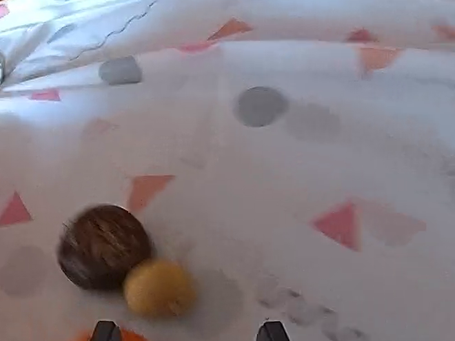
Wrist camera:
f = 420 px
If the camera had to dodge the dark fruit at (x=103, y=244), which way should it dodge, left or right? right
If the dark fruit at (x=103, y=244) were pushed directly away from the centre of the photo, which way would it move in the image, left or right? left
